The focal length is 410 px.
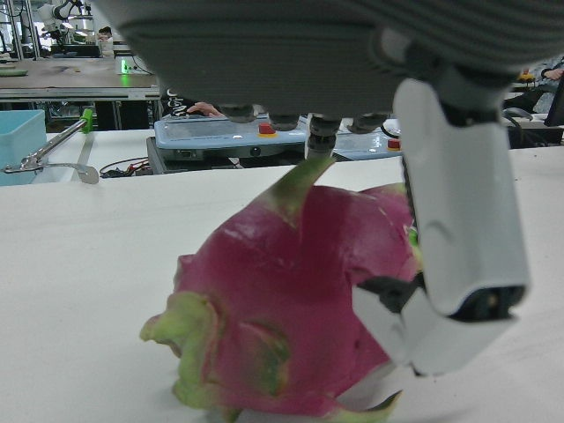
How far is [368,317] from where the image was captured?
0.113m

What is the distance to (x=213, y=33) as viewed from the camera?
75 mm

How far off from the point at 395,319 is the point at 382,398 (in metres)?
0.136

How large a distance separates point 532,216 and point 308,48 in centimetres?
43.8

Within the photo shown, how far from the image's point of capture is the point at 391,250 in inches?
6.94

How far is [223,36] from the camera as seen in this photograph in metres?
0.076

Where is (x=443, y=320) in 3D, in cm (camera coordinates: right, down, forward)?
(3.1, 2.2, 7.9)

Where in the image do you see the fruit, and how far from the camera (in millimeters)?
(291, 300), 153 millimeters

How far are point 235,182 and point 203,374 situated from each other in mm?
360

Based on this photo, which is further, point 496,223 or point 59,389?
point 59,389

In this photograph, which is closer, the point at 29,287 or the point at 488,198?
the point at 488,198

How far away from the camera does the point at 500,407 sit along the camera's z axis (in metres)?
0.206

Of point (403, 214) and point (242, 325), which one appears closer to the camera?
point (242, 325)

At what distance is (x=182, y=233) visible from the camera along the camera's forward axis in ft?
1.231

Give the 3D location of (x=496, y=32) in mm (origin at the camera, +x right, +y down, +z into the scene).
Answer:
(32, -27, 62)

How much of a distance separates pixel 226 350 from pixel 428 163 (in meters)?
0.110

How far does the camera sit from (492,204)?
7.4 centimetres

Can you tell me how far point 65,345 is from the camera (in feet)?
0.783
